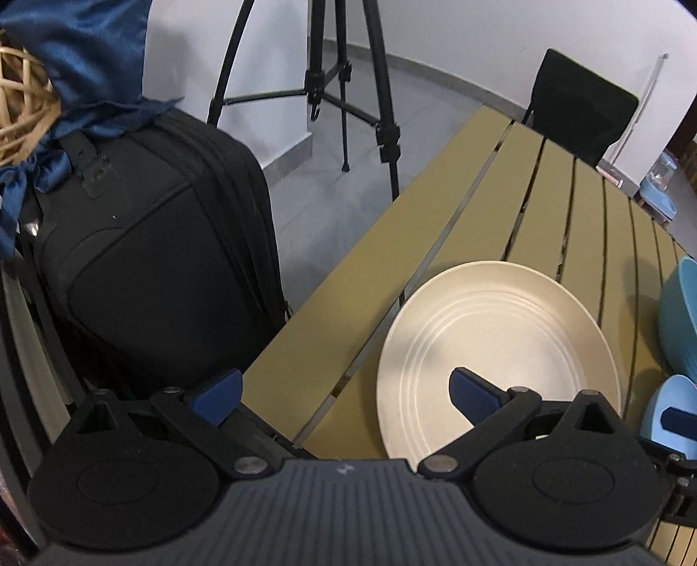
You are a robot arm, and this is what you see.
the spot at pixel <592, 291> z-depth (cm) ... 26.4
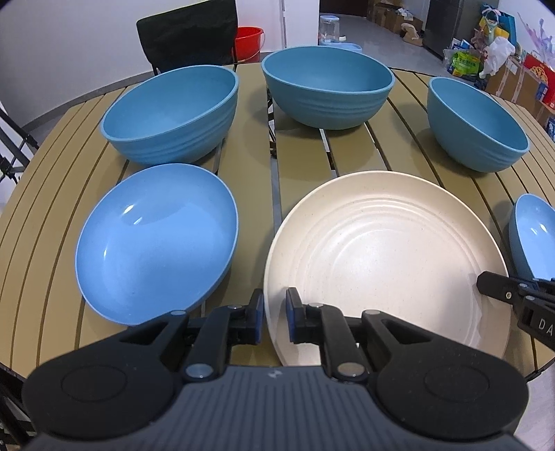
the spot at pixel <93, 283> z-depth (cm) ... 16.7
